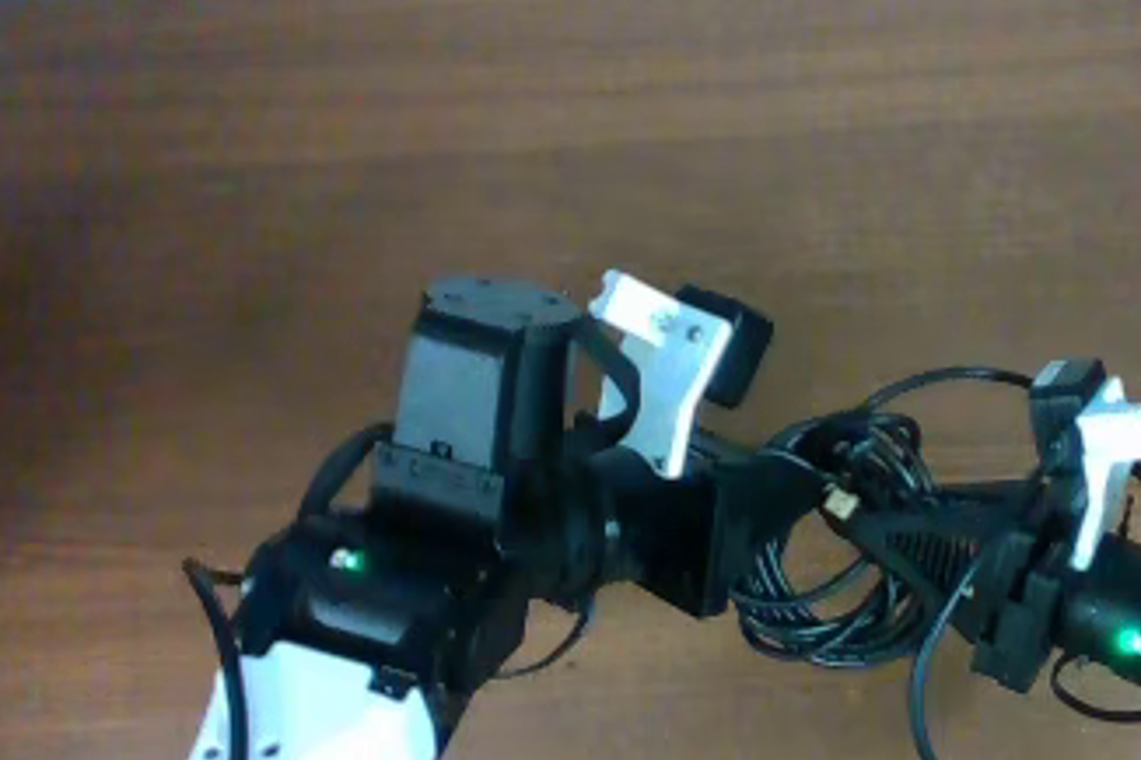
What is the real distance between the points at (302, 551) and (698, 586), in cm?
17.6
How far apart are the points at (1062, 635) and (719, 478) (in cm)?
16.6
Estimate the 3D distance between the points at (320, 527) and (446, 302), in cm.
9.2
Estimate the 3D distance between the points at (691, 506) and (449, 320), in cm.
14.1
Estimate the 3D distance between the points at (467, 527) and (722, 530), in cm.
11.4
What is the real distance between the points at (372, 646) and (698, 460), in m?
0.179
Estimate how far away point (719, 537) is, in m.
0.650
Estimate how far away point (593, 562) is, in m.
0.638
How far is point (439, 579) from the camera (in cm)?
53.3
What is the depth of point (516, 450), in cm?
58.9
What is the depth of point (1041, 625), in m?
0.661
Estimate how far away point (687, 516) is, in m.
0.660
